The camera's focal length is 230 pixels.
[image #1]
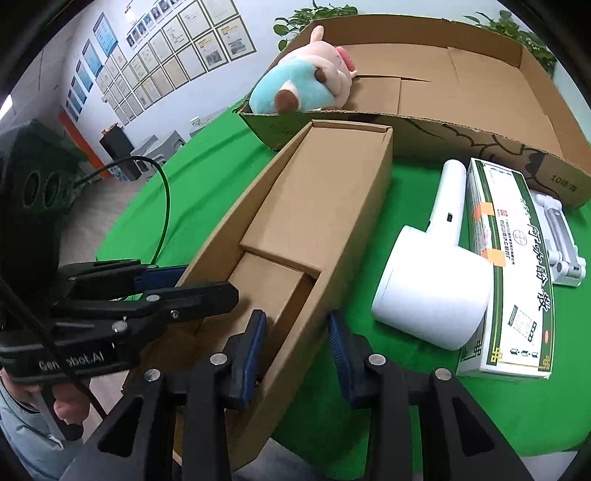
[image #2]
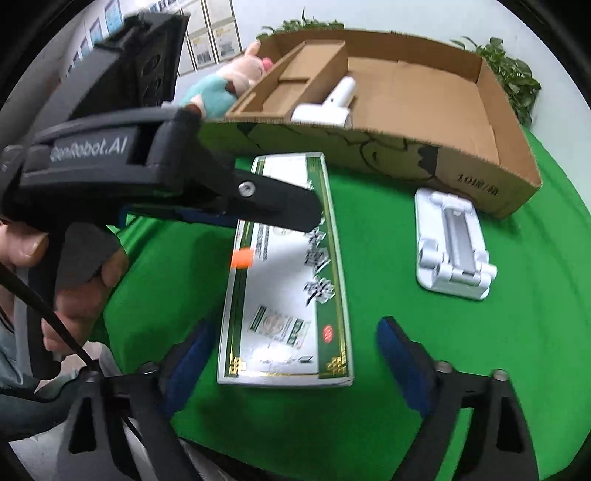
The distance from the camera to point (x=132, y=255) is 20 cm.
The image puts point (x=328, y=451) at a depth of 10 cm.
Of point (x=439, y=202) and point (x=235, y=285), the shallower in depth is point (x=235, y=285).
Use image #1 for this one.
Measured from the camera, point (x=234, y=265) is 16 cm away.
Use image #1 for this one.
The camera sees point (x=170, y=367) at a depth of 12 cm.
